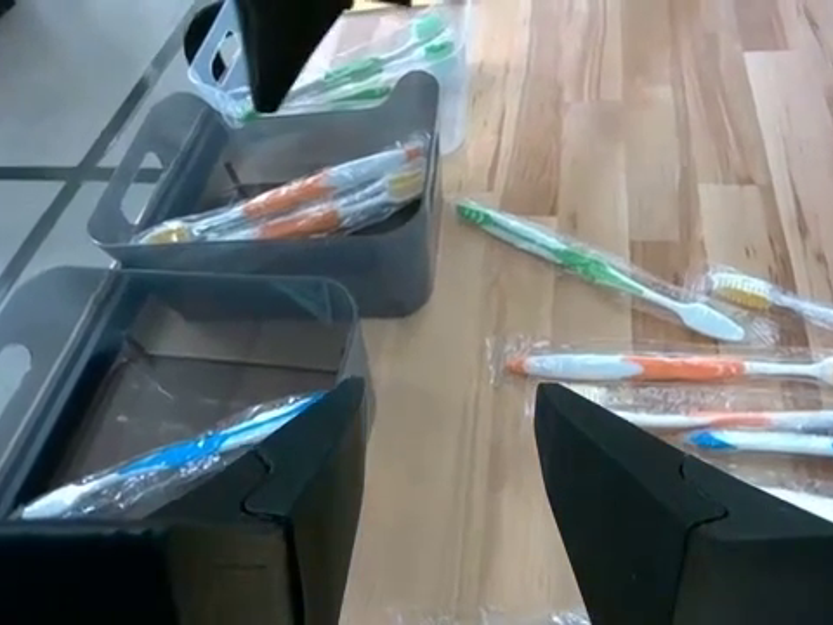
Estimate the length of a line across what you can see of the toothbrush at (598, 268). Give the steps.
Real size ~ 19.3 cm
Opposite edges: (461, 203), (741, 337)
Size in the image = sqrt((741 - 461)**2 + (337 - 203)**2) = 310 px
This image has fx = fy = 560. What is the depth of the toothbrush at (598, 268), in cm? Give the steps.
Distance = focal length * real size / size in the image = 560 * 19.3 / 310 = 34.9 cm
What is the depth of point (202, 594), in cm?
3.7
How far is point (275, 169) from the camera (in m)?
0.455
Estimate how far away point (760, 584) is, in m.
0.049
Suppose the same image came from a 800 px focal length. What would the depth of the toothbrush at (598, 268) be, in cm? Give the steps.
Distance = focal length * real size / size in the image = 800 * 19.3 / 310 = 49.8 cm
